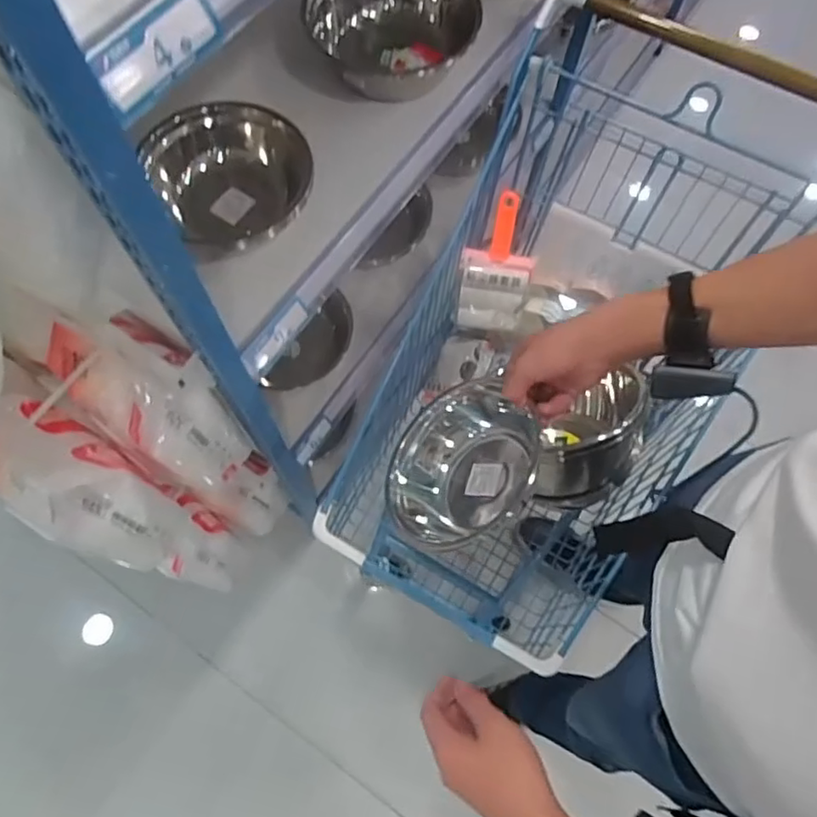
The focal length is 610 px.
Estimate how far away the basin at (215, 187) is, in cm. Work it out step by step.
Edge pixels: (139, 163), (314, 163)
Real size ≈ 20.3 cm
Apparent size = 314 - 139 = 175 px
Depth = focal length · real size / apparent size = 610 · 20.3 / 175 = 70.8 cm
